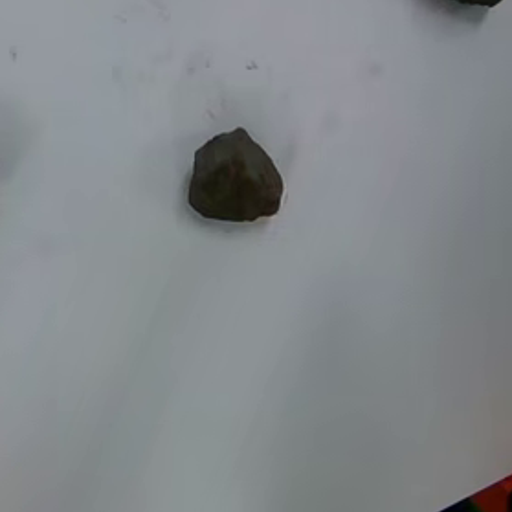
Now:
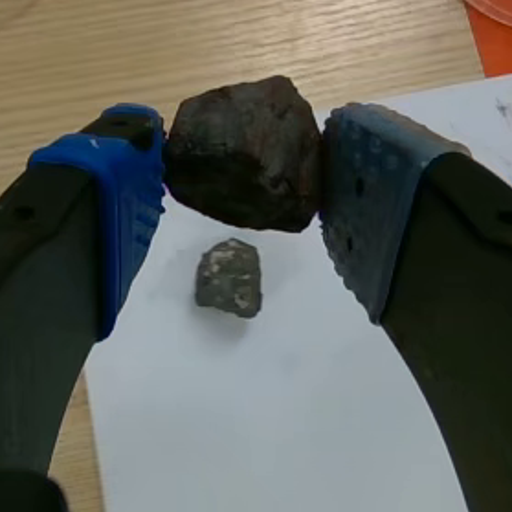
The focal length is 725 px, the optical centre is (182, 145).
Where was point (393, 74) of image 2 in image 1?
out of view
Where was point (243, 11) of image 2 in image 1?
out of view
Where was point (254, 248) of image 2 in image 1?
out of view
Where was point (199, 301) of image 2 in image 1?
out of view
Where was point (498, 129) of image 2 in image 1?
out of view
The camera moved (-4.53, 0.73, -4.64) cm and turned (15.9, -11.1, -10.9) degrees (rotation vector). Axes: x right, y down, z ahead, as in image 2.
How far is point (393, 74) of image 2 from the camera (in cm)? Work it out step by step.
Match in image 1: out of view, so can't triangulate
Estimated depth: about 26.1 cm
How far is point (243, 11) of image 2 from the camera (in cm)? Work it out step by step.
Match in image 1: out of view, so can't triangulate
Estimated depth: about 26.8 cm
